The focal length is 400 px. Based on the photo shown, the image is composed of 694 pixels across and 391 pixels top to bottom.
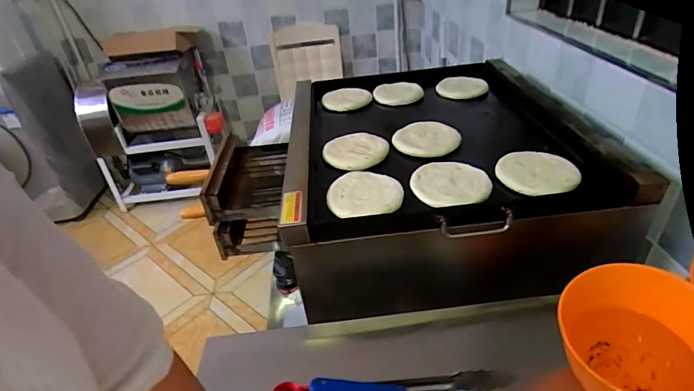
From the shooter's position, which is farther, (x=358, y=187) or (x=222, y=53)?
(x=222, y=53)

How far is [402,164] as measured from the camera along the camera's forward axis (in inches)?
29.75

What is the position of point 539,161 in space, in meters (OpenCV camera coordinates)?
(0.338, -0.059, 0.710)

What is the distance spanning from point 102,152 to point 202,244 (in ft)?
2.57

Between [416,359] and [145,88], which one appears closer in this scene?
[416,359]

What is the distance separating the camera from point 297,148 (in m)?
0.96

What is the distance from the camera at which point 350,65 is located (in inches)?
98.07

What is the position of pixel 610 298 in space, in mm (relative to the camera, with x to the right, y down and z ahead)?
(331, 129, 506)

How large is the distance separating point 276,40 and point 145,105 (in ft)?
2.54

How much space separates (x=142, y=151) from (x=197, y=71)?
0.50 meters

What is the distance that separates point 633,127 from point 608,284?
18.70 inches

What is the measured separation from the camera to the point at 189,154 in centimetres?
211.1

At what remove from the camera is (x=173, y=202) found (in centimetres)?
218.7

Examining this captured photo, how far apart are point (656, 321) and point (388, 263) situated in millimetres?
353

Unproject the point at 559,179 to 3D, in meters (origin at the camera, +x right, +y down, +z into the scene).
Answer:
(0.352, -0.027, 0.670)

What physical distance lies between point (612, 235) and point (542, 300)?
154 millimetres

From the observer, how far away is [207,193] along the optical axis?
757mm

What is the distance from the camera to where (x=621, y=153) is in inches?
26.88

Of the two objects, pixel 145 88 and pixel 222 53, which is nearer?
pixel 145 88

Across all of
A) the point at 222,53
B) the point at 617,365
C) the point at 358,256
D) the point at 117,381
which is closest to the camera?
the point at 117,381

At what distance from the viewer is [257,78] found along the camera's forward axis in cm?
228.7

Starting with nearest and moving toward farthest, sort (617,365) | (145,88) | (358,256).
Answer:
(617,365) < (358,256) < (145,88)

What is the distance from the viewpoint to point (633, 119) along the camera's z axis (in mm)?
814
